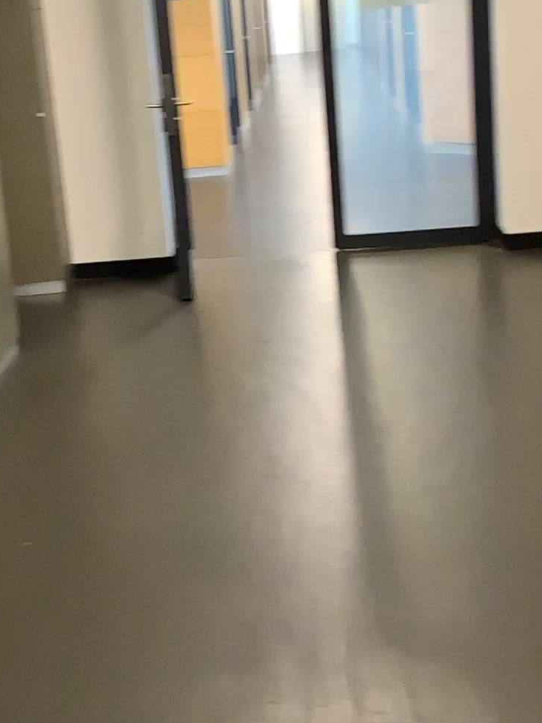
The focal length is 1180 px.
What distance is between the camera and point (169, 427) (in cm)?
445

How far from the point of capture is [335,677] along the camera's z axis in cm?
284

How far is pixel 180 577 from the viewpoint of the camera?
131 inches

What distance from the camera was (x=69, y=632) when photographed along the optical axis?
309 cm

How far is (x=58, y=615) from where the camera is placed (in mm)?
3173

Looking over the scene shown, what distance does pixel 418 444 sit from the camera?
4.14 metres

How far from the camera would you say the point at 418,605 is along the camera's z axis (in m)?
3.12
